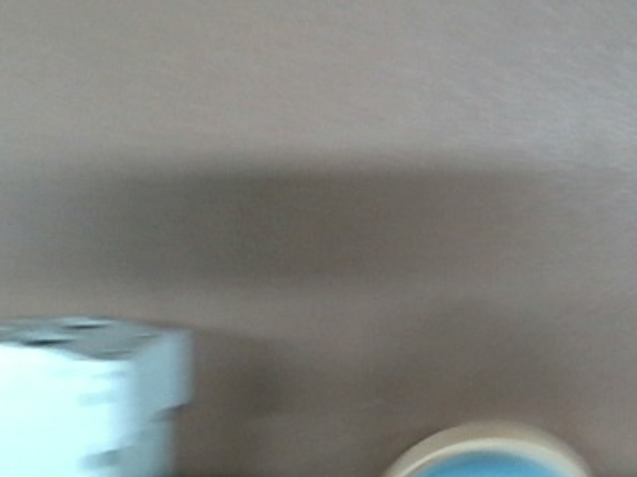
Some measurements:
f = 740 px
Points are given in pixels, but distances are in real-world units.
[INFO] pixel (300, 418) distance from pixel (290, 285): 37 mm
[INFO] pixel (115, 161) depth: 203 mm
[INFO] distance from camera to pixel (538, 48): 179 mm
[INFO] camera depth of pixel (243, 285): 199 mm
